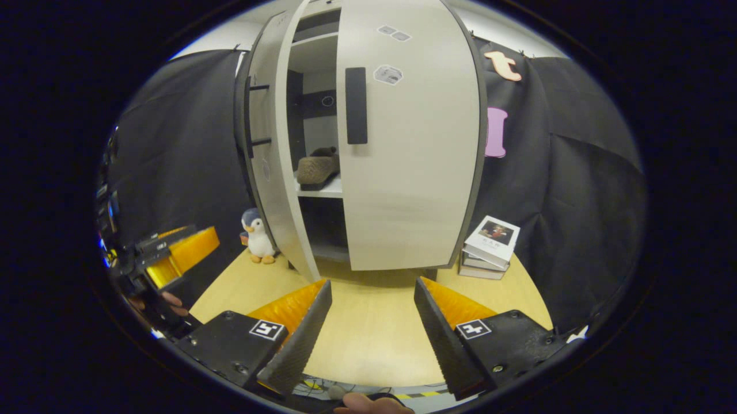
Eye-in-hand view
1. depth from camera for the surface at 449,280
0.515 metres
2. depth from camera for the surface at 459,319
0.077 metres
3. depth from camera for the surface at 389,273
0.553 metres
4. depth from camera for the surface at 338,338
0.335 metres
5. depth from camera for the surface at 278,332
0.059 metres
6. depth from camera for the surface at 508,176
0.703 metres
